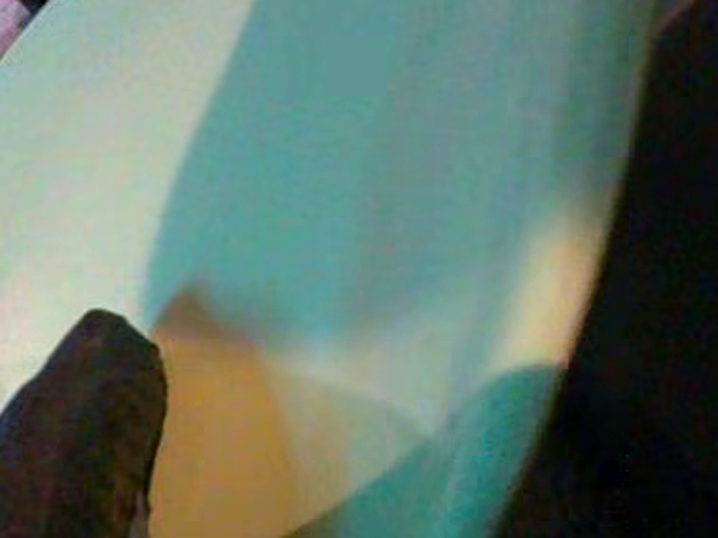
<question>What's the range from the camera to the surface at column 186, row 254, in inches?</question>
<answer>4.7 inches</answer>
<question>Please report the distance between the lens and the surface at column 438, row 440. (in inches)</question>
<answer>2.7 inches</answer>
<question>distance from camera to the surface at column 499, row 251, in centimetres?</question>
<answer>6.8 centimetres</answer>
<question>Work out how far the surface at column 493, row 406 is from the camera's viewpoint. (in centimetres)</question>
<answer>6.6 centimetres</answer>
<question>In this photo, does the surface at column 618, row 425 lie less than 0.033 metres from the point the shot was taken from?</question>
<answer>No</answer>
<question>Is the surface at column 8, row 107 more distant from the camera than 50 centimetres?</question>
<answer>No</answer>
